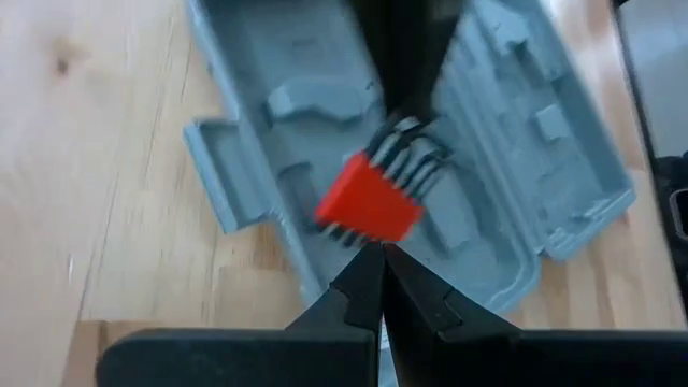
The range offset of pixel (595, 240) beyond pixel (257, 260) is 106 millimeters.
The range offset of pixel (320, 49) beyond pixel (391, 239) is 36 millimeters.
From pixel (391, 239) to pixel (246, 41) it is 113 millimeters.
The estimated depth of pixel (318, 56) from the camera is 174 millimeters.
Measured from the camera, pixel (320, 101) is 161 millimeters away.
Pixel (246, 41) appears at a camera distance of 162 millimeters.
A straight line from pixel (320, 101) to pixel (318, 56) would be 29 millimeters long.
